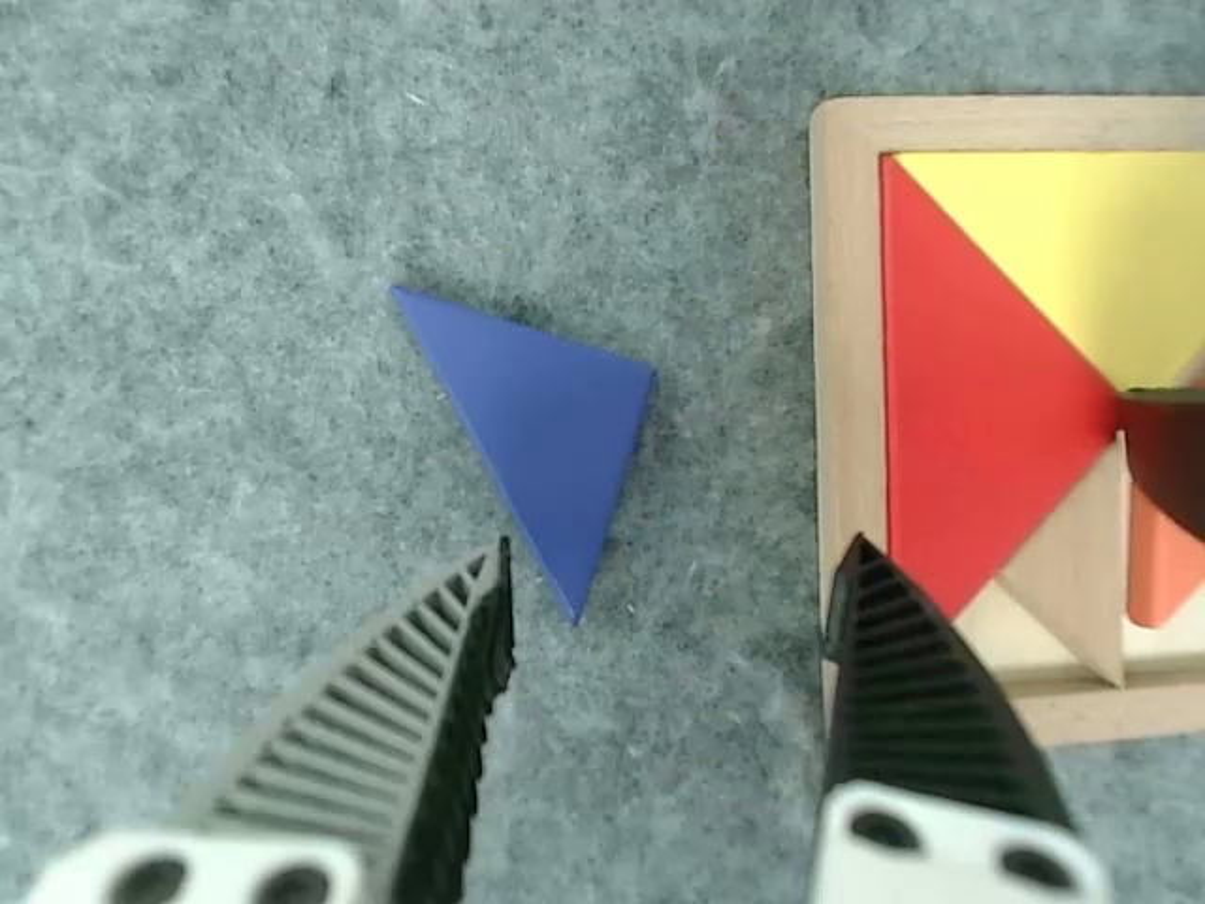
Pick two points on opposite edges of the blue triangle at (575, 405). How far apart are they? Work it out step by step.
True size ≈ 3.3 cm
Endpoints: (484, 455), (649, 365)
Apparent size = sqrt((649 - 484)^2 + (455 - 365)^2) = 188 px
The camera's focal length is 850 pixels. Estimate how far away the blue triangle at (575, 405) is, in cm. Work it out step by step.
Depth = focal length * true size / apparent size = 850 * 3.3 / 188 = 14.9 cm
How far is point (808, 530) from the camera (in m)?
0.16
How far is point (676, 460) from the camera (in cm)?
16.0
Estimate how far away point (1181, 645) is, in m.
0.17
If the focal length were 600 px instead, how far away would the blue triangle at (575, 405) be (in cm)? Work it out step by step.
Depth = focal length * true size / apparent size = 600 * 3.3 / 188 = 10.5 cm
